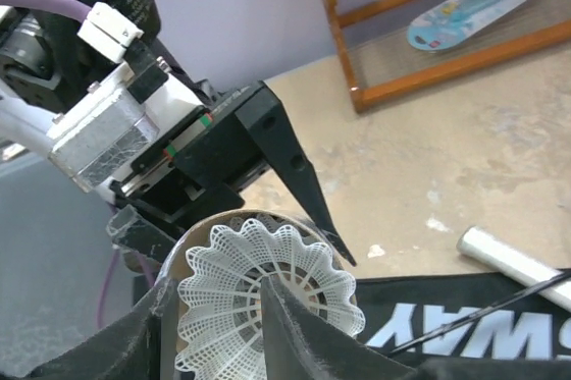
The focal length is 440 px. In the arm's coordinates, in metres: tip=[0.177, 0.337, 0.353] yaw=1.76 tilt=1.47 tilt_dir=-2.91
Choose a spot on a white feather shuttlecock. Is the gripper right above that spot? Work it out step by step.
White feather shuttlecock: at (253, 253)
Spot straight below the gripper: (222, 285)
Offset right in the picture ≈ 0.011 m
Offset up in the picture ≈ 0.010 m
Picture right, in the arm's axes = (cos(yaw), sin(yaw)) = (cos(1.76), sin(1.76)) = (-0.188, 0.982)
Picture up, in the arm's axes = (-sin(yaw), cos(yaw)) = (-0.982, -0.188)
Move = offset right × picture right + offset up × picture up = 0.011 × (-0.188, 0.982) + 0.010 × (-0.982, -0.188) = (-0.012, 0.009) m
Target = tip + move = (0.177, 0.337) + (-0.012, 0.009) = (0.165, 0.346) m
Length of the move = √((-0.012)² + 0.009²) = 0.015 m
Lined up (within 0.02 m)? 0.015 < 0.02, so yes
